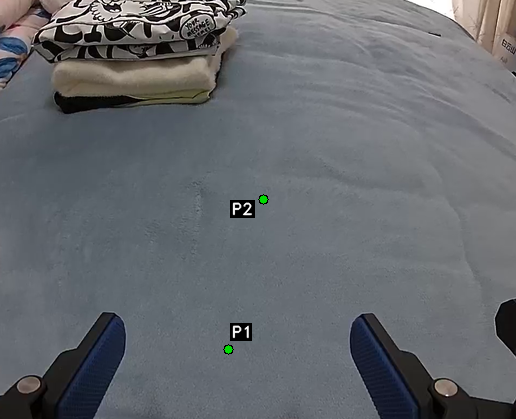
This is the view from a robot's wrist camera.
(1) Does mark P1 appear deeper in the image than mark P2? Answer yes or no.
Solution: No.
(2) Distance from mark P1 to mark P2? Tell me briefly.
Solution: The distance is about 15.0 centimetres.
